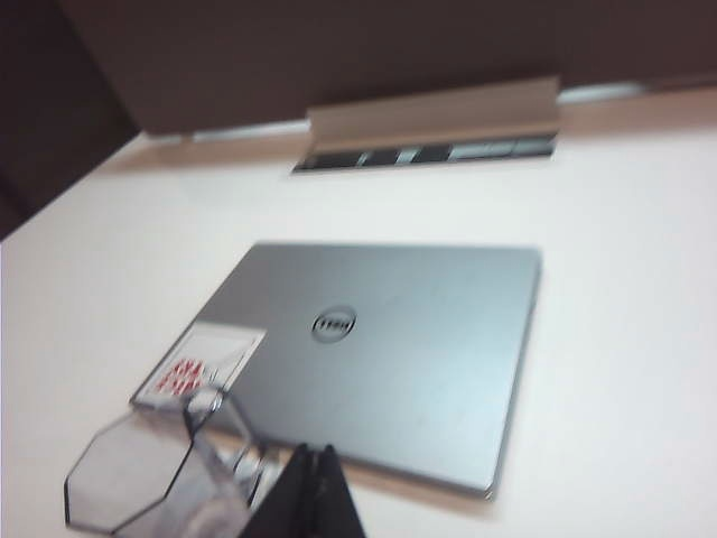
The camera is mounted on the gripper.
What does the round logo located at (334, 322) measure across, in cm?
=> 4.1cm.
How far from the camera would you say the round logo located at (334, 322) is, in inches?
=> 17.8in.
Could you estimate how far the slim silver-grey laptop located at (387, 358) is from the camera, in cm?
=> 40.3cm.
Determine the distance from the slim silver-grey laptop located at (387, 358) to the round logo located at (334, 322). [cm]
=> 7.1cm.
